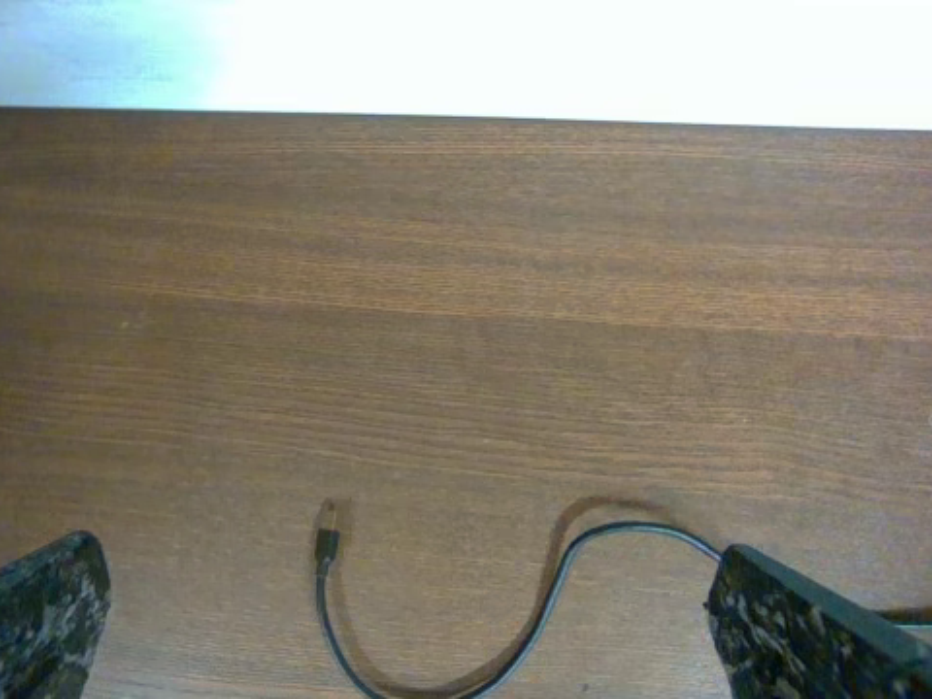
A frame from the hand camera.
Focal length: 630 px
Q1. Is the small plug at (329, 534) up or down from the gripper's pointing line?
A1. down

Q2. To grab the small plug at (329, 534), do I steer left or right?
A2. left

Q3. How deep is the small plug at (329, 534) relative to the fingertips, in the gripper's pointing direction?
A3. 24.2 centimeters

